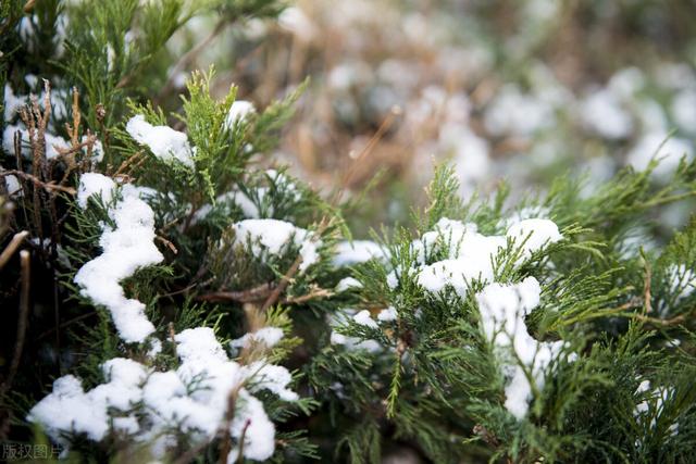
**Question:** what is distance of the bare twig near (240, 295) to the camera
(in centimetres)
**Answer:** 48.6

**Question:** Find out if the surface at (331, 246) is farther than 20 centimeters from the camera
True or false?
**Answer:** True

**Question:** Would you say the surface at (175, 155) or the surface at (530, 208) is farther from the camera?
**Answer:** surface at (530, 208)

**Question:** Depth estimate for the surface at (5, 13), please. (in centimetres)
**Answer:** 46.6

